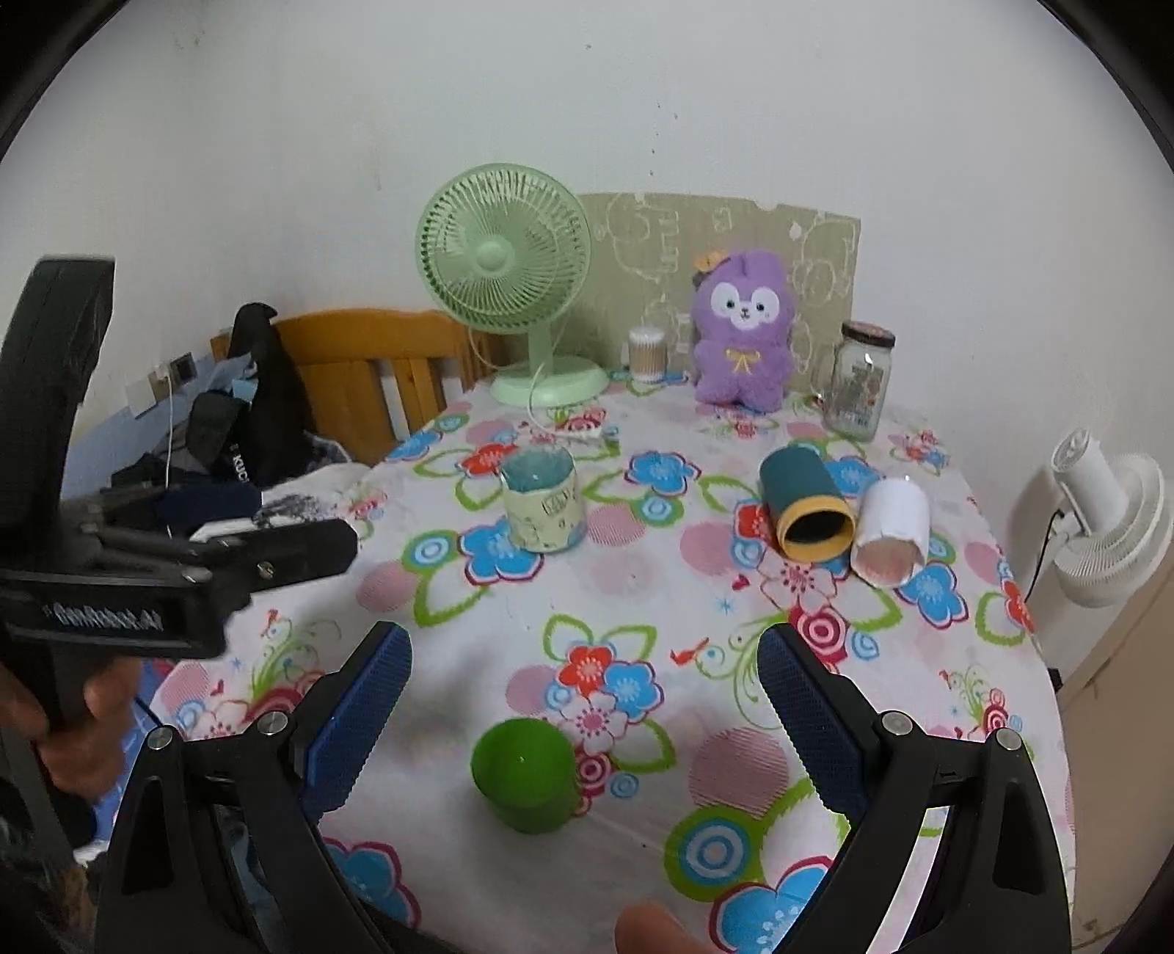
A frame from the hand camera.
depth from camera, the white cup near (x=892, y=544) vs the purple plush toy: closer
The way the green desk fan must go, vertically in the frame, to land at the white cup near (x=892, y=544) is down.
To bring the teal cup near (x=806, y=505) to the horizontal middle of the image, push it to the left.
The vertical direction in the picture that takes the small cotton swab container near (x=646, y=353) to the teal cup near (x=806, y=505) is down.
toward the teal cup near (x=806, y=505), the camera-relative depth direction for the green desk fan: closer
